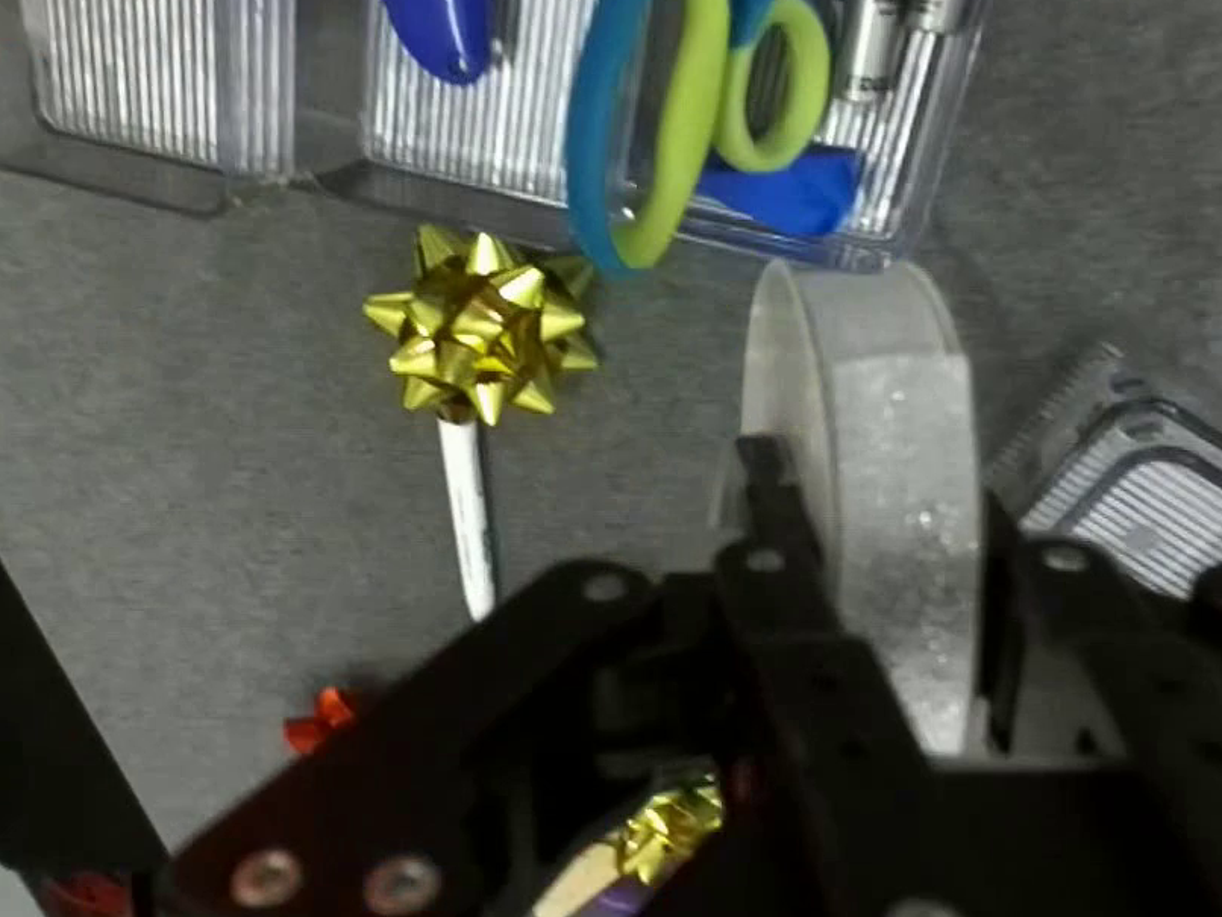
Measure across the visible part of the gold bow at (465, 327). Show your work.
Physical size ≈ 7.5 cm
Edges: (365, 313), (596, 346)
Size in the image = √((596 - 365)² + (346 - 313)²) = 233 px
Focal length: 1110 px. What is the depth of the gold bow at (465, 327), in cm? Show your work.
Depth = focal length × physical size / size in the image = 1110 × 7.5 / 233 = 35.7 cm
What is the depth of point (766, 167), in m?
0.30
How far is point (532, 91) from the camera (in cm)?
28.9
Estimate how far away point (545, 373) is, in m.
0.36
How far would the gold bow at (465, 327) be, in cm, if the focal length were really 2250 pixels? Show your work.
Depth = focal length × physical size / size in the image = 2250 × 7.5 / 233 = 72.4 cm
